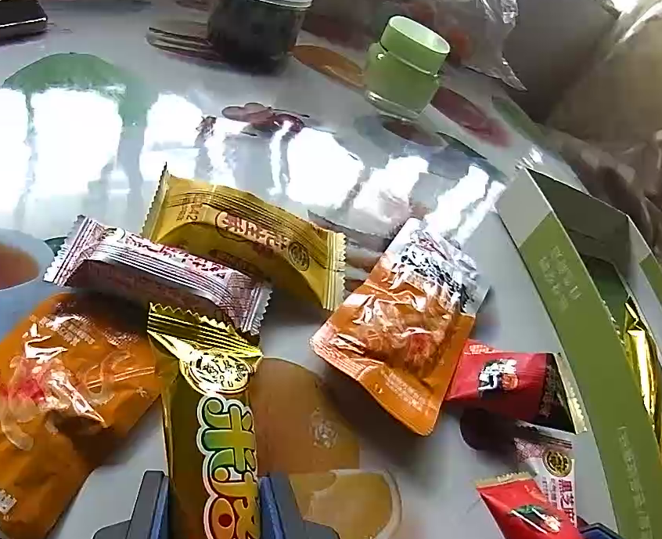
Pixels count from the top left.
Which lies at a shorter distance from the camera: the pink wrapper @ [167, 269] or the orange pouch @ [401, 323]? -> It looks like the pink wrapper is nearer.
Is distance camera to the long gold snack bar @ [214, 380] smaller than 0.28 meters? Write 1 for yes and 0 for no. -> 1
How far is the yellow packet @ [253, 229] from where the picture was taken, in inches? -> Roughly 6.9 inches from the viewpoint.
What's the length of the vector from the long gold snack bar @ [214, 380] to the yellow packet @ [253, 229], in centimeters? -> About 7.3 centimeters apart.
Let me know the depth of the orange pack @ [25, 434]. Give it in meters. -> The camera is 0.104 meters from the orange pack @ [25, 434].
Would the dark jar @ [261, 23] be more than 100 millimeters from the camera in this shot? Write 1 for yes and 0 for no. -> 1
